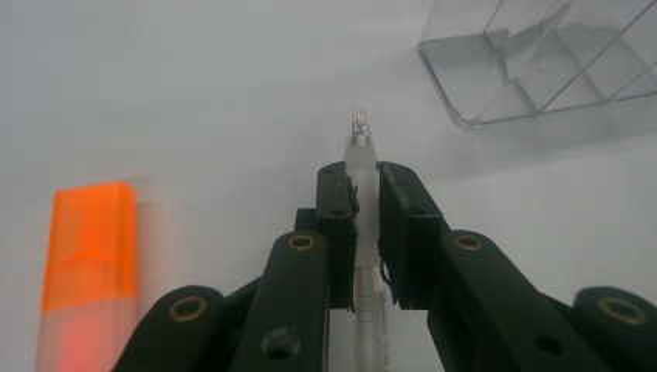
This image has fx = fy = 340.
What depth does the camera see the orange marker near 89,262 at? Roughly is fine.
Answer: 10 cm
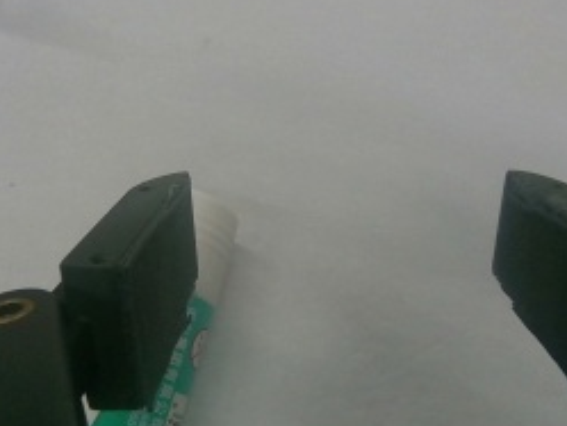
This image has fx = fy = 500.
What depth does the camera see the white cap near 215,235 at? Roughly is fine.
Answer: 13 cm
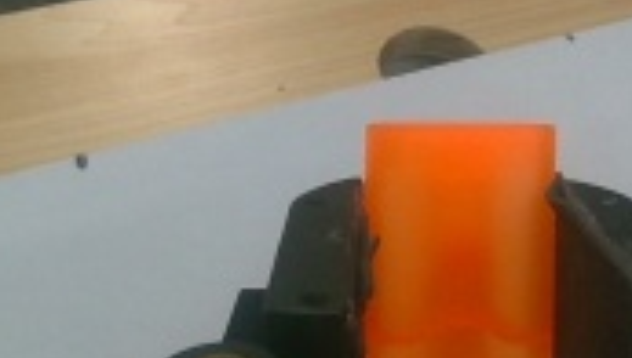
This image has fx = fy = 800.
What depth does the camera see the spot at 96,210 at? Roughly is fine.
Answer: 26 cm
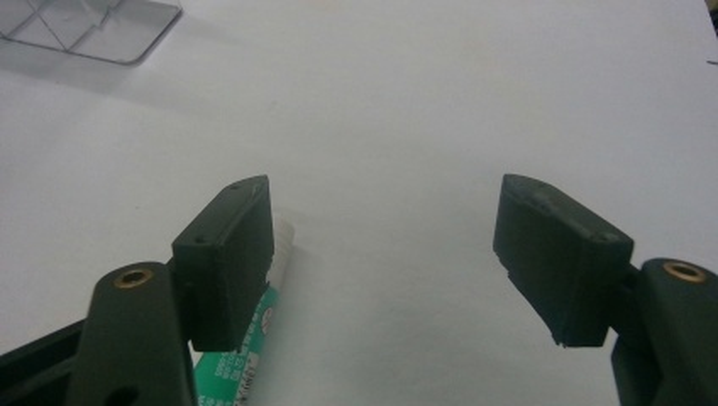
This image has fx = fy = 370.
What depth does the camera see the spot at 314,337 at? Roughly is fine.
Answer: 14 cm
